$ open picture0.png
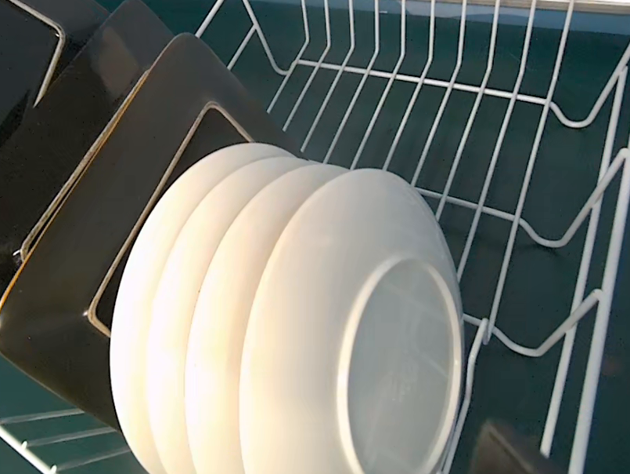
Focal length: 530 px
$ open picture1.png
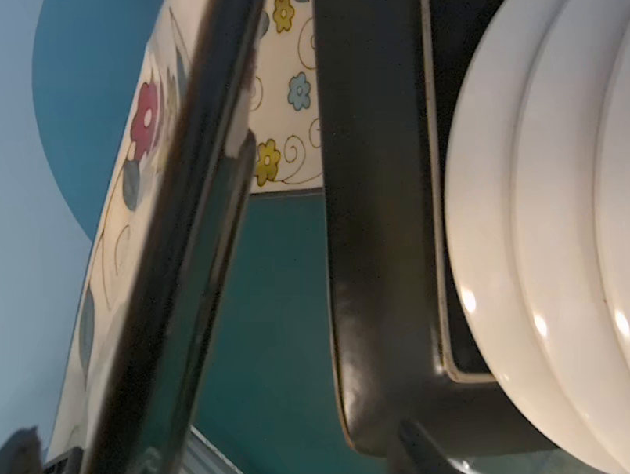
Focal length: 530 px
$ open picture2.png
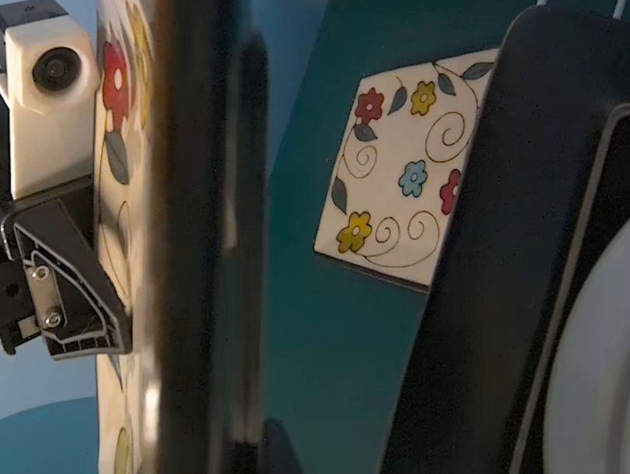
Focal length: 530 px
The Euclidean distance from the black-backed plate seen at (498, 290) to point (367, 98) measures forty-five centimetres.
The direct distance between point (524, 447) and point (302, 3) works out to seventy-five centimetres.
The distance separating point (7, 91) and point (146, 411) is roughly twenty centimetres.
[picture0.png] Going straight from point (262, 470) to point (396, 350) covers nine centimetres.
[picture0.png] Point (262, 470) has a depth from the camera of twenty-five centimetres.
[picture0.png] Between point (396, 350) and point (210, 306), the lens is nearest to point (210, 306).
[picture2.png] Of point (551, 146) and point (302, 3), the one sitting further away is point (302, 3).
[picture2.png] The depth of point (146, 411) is six centimetres.
